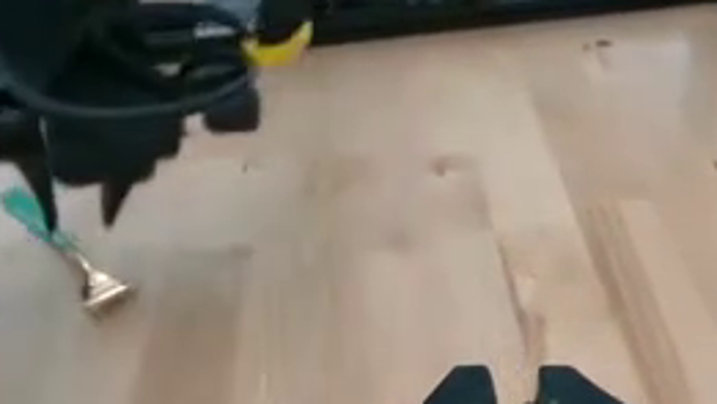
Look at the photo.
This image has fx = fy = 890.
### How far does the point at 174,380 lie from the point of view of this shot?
17.5 inches

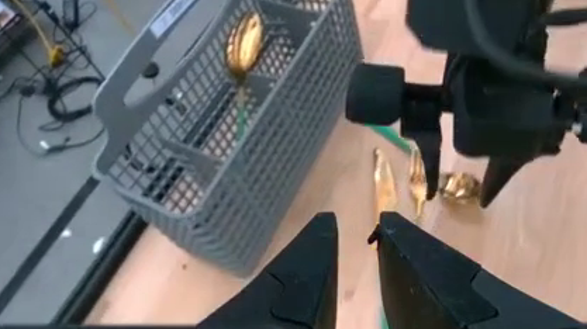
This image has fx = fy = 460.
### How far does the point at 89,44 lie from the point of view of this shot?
94.2 inches

